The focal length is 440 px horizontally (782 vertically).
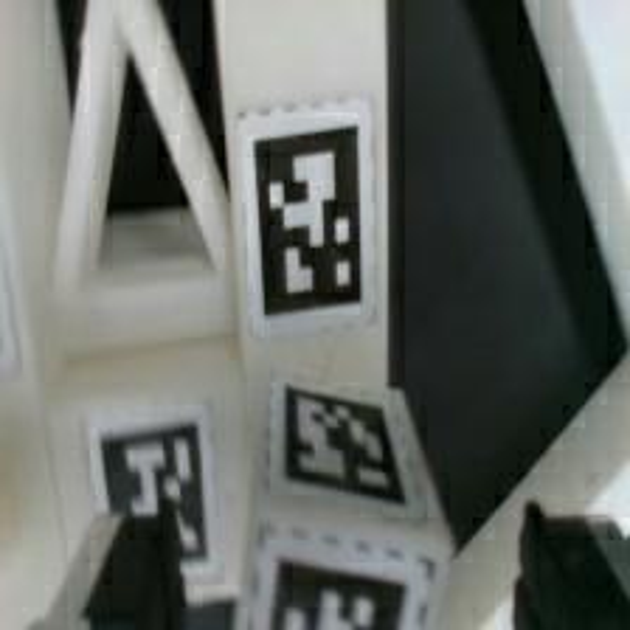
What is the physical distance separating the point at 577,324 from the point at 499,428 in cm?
4.5

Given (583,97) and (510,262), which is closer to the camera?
(583,97)

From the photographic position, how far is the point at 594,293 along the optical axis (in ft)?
0.674

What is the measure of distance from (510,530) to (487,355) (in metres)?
0.050

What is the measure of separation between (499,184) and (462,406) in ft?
0.198

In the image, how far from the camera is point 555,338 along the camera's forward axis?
208mm

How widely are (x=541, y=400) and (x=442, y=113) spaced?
0.094m

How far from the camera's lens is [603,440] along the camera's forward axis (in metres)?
0.189

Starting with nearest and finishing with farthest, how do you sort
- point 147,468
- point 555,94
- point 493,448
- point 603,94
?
point 147,468 < point 603,94 < point 555,94 < point 493,448

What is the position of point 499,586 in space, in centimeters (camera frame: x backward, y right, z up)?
(-20.5, 8.2, -7.1)

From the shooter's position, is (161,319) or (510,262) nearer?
(161,319)

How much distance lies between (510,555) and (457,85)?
12.4 cm

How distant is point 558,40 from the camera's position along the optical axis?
0.523ft

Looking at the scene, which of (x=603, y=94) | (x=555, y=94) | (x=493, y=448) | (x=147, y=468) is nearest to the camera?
(x=147, y=468)

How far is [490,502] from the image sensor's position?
22.3 cm

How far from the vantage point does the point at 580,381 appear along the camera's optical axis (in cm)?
21.4

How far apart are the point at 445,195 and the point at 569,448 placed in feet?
0.290

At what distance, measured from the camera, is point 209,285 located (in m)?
0.110

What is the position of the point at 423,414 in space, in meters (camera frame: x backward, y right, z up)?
(-0.211, 0.049, -0.028)

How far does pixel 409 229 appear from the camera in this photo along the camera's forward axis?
0.632 ft

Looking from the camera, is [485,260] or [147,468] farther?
[485,260]

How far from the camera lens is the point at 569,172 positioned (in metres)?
0.193

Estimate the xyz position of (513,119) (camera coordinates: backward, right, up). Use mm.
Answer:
(-187, 81, 45)
